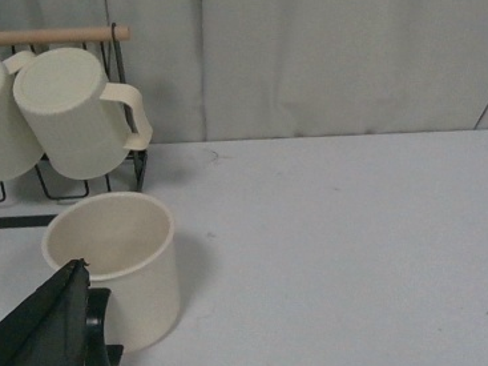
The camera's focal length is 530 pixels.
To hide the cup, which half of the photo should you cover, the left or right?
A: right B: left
B
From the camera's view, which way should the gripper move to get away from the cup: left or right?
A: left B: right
B
